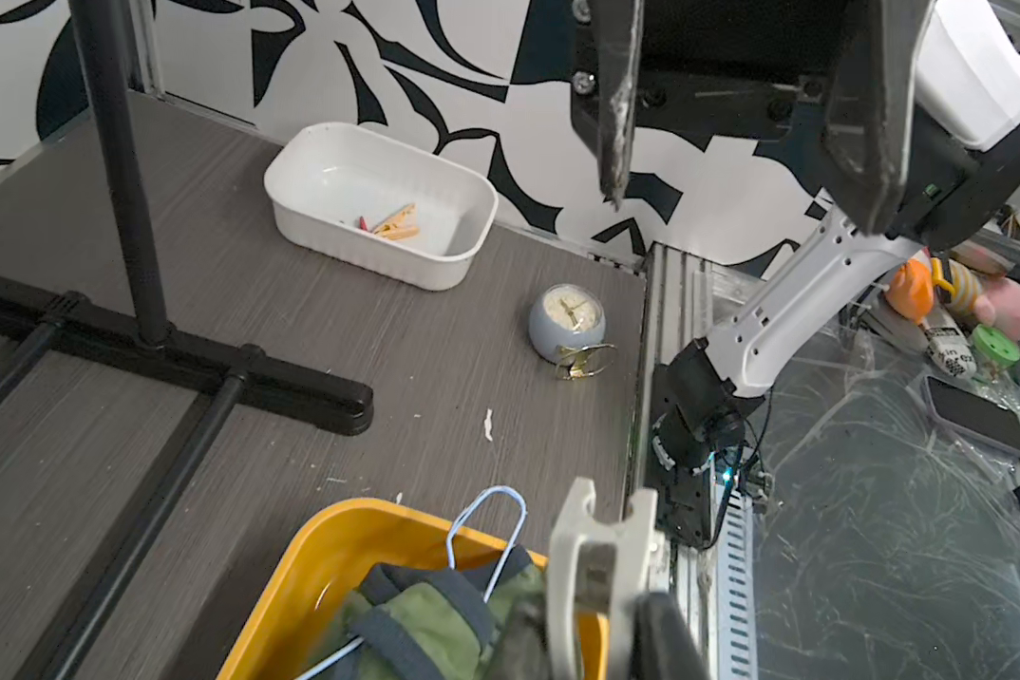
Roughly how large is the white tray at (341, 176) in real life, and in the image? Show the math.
Real size ≈ 25.2 cm
Edge pixels: (271, 164), (483, 241)
Size in pixels = √((483 − 271)² + (241 − 164)²) = 226 px
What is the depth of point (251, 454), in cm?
55.8
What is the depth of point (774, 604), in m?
0.62
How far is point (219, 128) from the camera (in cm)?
80.2
